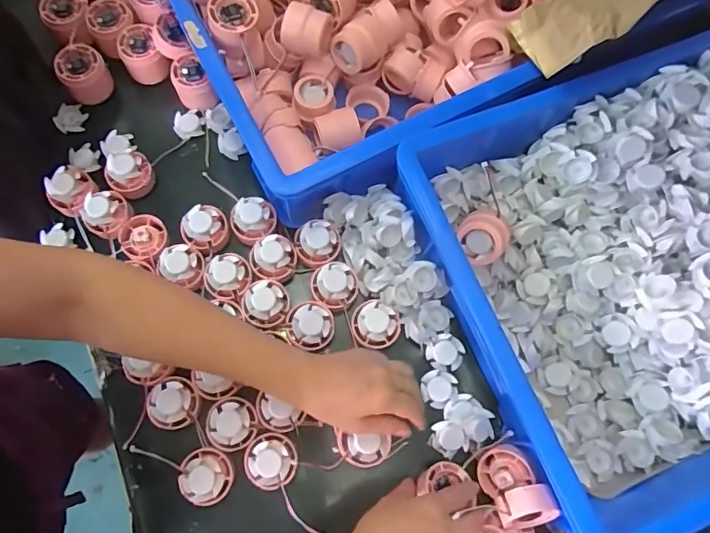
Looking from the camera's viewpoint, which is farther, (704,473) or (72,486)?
(72,486)

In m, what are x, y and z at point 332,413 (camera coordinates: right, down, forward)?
(-0.021, 0.132, 0.443)

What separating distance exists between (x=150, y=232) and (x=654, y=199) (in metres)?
0.547

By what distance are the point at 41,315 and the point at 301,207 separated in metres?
0.309

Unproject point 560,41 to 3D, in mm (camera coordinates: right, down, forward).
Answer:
(205, -226, 510)

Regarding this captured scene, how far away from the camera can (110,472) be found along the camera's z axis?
1.137 metres

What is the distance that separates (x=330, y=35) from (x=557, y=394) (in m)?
0.481

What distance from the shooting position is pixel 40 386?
0.646 meters

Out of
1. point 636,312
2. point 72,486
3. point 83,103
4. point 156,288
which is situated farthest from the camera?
point 72,486

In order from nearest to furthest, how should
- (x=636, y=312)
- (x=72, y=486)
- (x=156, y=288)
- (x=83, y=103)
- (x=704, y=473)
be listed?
(x=156, y=288)
(x=704, y=473)
(x=636, y=312)
(x=83, y=103)
(x=72, y=486)

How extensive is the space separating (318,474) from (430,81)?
1.555ft

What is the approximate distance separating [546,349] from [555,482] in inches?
5.37

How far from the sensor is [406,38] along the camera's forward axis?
60.4 cm

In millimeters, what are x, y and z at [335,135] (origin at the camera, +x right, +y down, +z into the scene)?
(-25, -162, 607)

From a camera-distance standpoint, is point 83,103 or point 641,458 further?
point 83,103

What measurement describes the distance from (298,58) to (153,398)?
42.6 cm

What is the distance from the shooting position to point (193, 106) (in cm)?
61.7

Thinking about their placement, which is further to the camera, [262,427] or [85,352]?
[85,352]

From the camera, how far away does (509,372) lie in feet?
1.706

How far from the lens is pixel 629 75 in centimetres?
54.3

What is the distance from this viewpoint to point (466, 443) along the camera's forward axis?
52.9 centimetres

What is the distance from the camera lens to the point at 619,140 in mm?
528

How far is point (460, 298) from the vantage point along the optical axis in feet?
1.776
